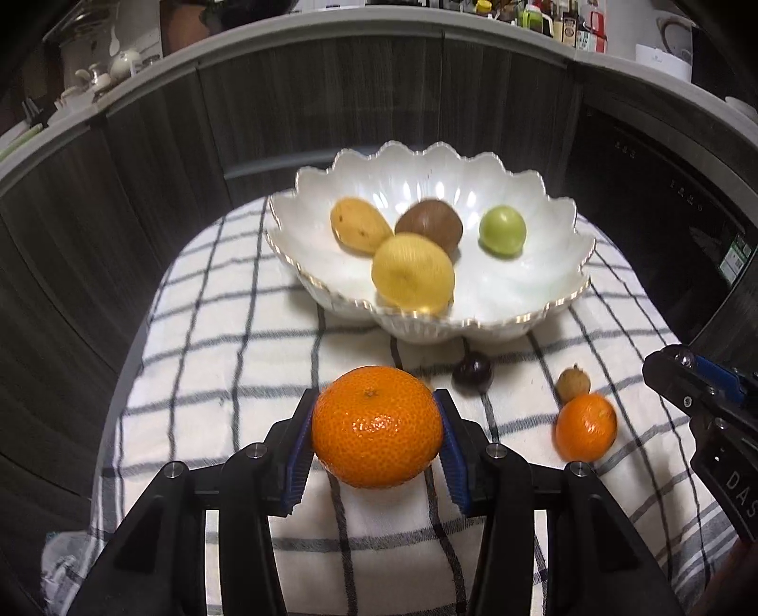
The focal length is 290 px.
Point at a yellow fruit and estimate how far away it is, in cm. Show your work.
Position in the image: (411, 272)
Edge pixels: (372, 267), (454, 278)
Apparent span = sqrt((454 - 372)^2 + (278 - 267)^2) = 83 px
Physical span: about 5.8 cm
Distance from the camera = focal length * physical span / apparent span = 290 * 5.8 / 83 = 20.3 cm
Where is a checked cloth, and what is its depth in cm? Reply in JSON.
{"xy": [238, 339], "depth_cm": 22.1}
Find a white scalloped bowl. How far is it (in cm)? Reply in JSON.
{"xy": [501, 298], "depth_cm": 23.2}
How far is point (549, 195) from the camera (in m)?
0.749
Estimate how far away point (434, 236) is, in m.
0.227
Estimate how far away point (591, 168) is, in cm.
53.4
